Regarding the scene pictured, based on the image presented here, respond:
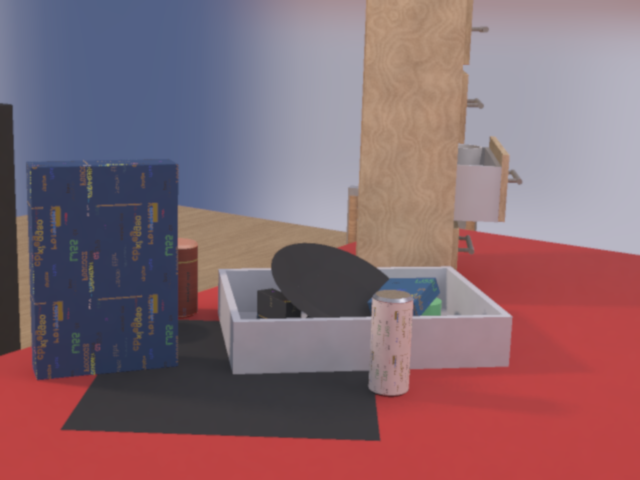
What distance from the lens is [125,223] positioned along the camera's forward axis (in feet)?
4.358

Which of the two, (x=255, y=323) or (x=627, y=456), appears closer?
(x=627, y=456)

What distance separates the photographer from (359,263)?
160.9cm

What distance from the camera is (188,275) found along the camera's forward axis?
1613 mm

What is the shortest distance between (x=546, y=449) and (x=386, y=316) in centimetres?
26.0

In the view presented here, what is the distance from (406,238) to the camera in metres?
1.747

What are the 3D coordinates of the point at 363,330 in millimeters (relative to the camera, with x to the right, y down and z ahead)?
(61, 127, 1395)

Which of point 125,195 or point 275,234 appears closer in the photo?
point 125,195

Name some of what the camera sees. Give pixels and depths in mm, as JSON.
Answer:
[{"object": "plate", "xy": [326, 280], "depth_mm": 1548}, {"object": "box", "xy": [102, 266], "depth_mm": 1329}]

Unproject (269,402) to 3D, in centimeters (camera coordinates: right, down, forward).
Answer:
(-6.5, 20.9, 127.8)

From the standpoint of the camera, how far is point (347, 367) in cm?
140.3

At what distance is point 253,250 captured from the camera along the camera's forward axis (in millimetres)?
6076

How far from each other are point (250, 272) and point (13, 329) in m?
2.231

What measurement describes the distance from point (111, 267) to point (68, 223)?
8.3 cm

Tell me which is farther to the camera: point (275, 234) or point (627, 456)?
point (275, 234)

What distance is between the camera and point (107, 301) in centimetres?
134.1

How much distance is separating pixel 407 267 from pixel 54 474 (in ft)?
2.625

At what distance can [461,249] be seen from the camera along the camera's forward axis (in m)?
1.855
